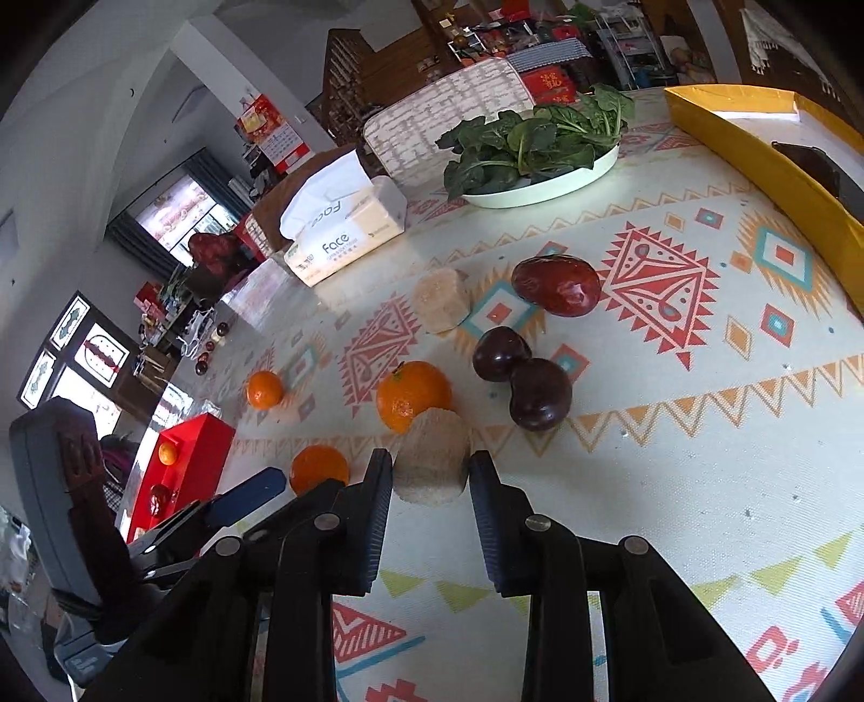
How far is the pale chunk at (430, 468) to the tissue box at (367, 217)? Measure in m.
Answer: 0.281 metres
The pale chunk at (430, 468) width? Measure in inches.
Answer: 1.0 inches
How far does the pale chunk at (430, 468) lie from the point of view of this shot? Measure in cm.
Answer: 11.2 centimetres
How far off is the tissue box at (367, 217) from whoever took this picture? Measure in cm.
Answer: 30.8 centimetres
